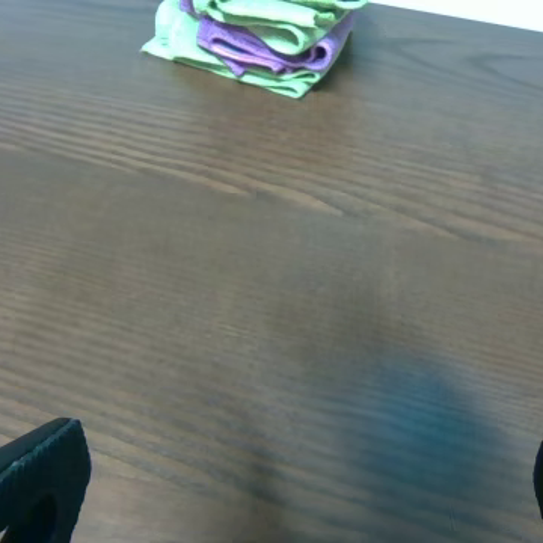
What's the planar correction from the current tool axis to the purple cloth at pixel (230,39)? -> 0.060 m to the left, 0.068 m up.
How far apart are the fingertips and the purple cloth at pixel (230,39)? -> 0.351 m.
